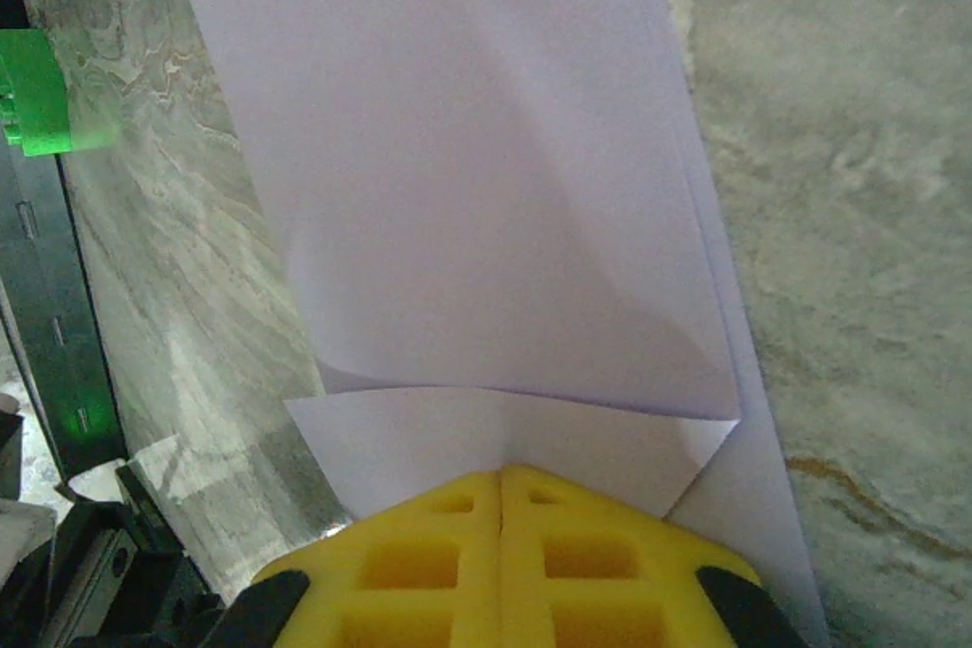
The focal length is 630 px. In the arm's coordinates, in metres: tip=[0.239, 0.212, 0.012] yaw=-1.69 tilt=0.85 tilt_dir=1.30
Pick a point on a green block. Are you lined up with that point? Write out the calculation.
Green block: at (26, 84)
Spot straight below the gripper: (513, 493)
Offset right in the image ~ -0.285 m
Offset up in the image ~ 0.053 m
Image right, in the arm's axes = (cos(yaw), sin(yaw)) = (cos(-1.69), sin(-1.69)) = (-0.119, -0.993)
Image up, in the arm's axes = (-sin(yaw), cos(yaw)) = (0.993, -0.119)
Move = offset right * image right + offset up * image up = -0.285 * (-0.119, -0.993) + 0.053 * (0.993, -0.119) = (0.087, 0.277) m
Target = tip + move = (0.239, 0.212) + (0.087, 0.277) = (0.326, 0.489) m
Length of the move = sqrt(0.087**2 + 0.277**2) = 0.290 m
Lined up (within 0.02 m)? 0.290 >= 0.02, so no
